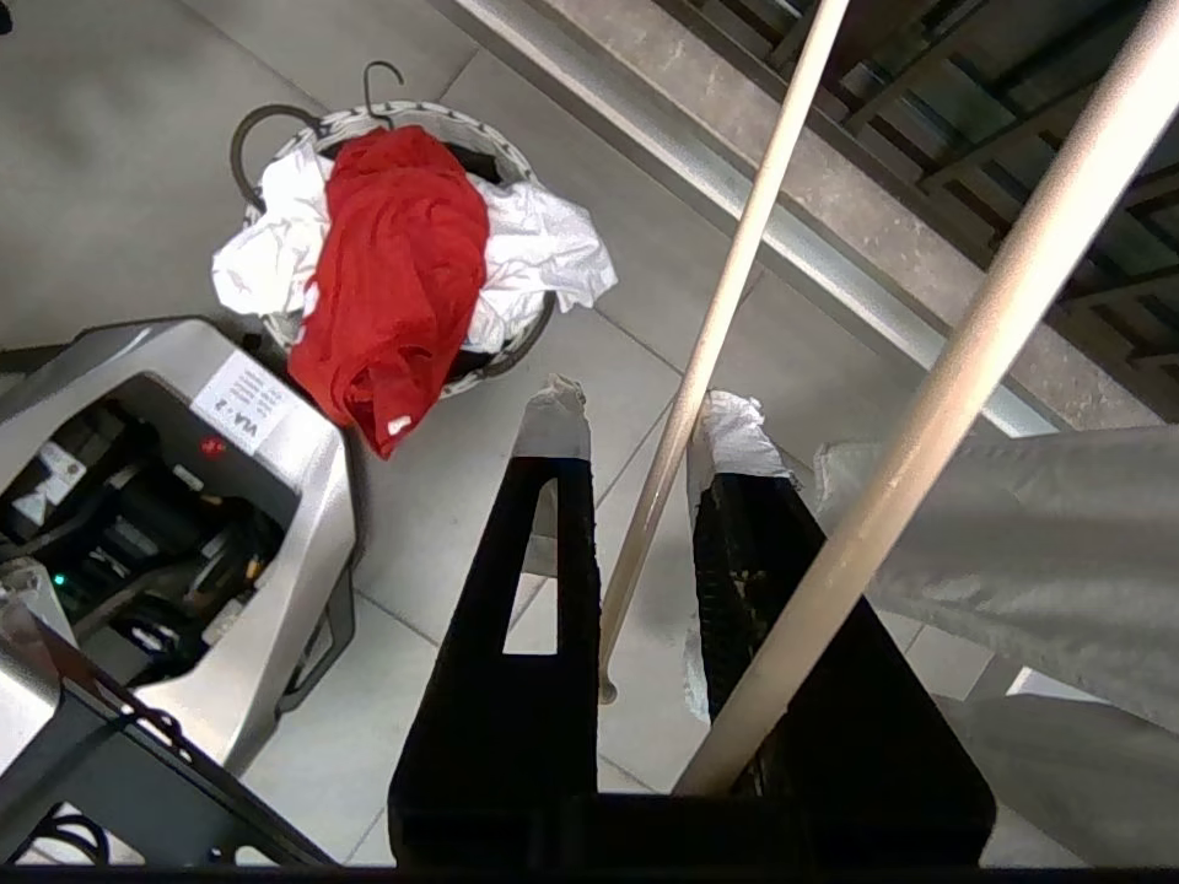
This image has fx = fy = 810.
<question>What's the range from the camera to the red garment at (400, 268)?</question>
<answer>95.8 centimeters from the camera.</answer>
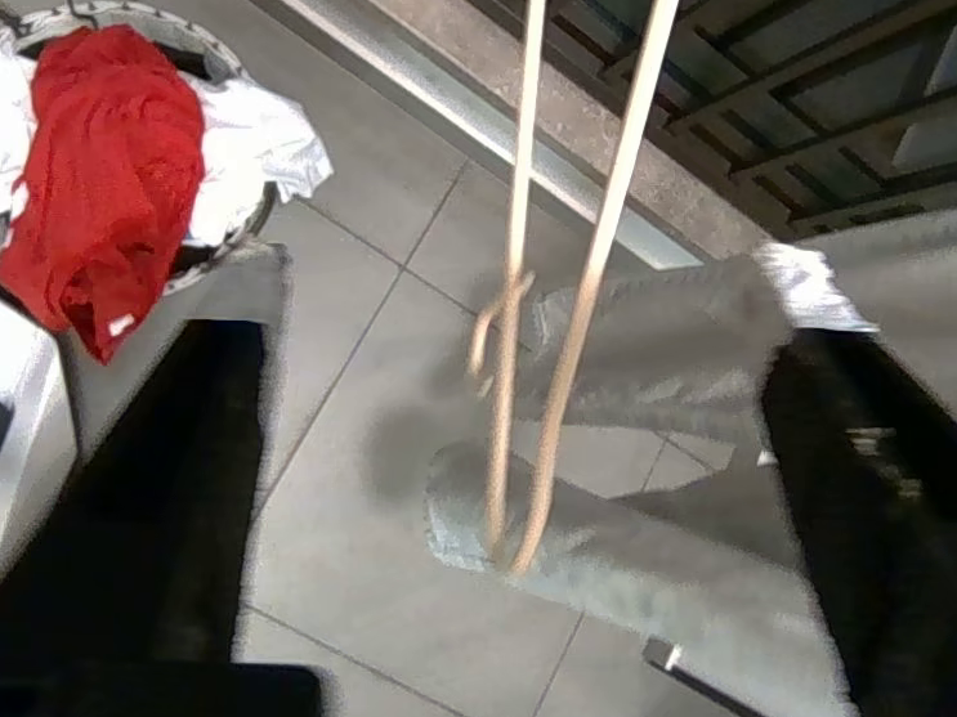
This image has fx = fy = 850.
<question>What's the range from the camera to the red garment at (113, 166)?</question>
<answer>99.3 centimeters from the camera.</answer>
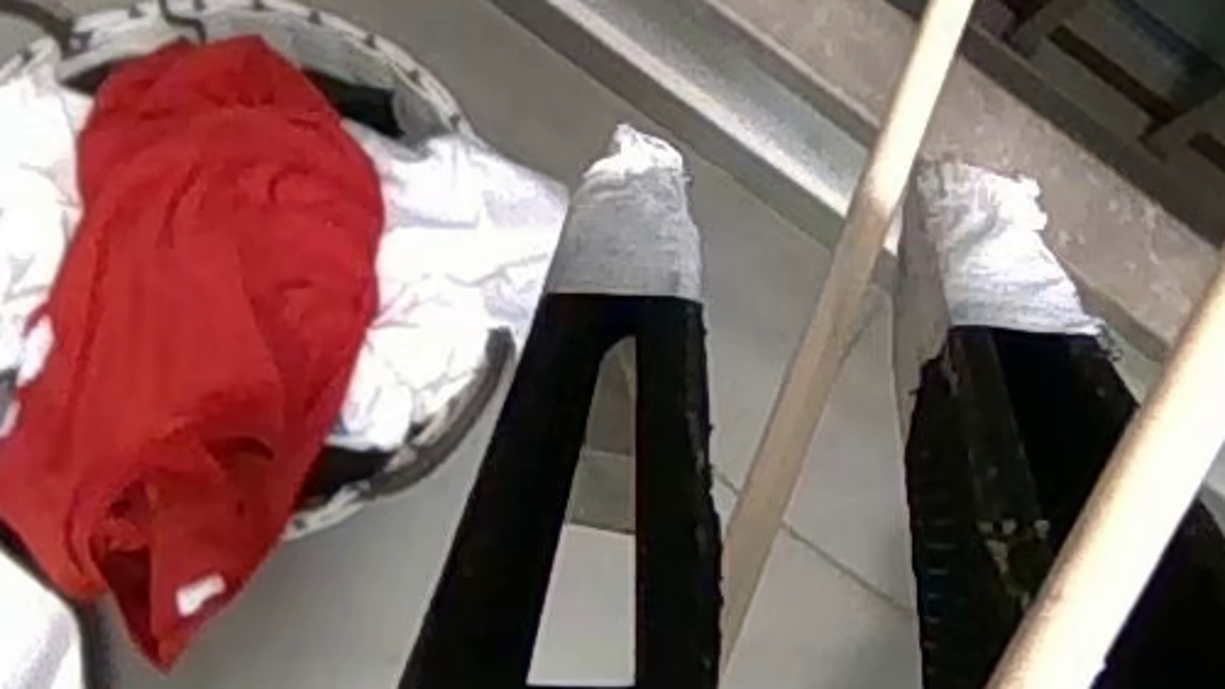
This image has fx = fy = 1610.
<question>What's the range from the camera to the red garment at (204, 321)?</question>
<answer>100.5 centimeters from the camera.</answer>
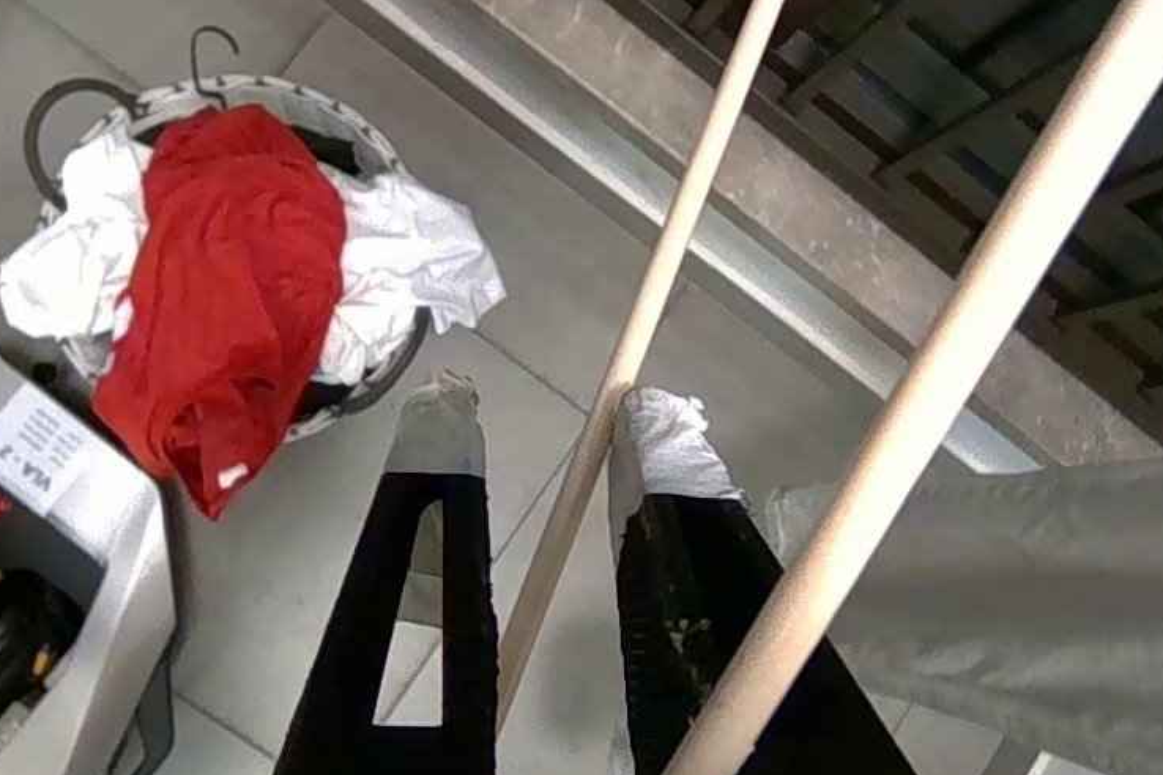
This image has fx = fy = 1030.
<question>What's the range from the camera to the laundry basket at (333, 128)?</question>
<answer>107.4 centimeters from the camera.</answer>
